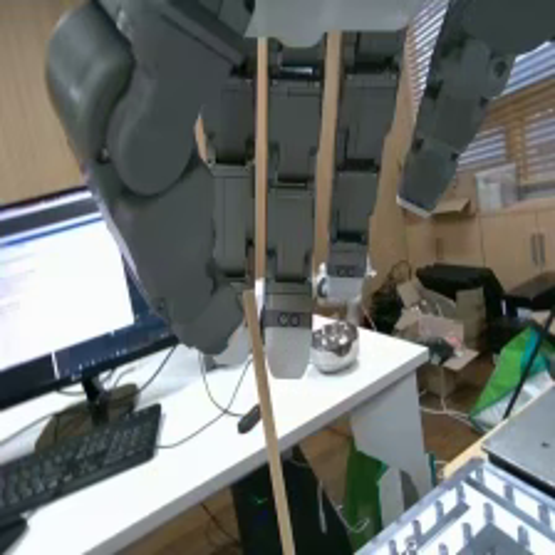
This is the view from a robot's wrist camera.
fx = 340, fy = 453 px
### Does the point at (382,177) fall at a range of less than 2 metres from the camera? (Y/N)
N

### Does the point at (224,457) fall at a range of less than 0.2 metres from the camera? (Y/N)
N

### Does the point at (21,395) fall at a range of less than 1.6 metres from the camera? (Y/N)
Y

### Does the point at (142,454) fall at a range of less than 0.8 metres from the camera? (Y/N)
Y

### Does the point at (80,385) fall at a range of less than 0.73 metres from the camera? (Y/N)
N

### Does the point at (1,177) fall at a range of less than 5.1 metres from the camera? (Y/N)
Y

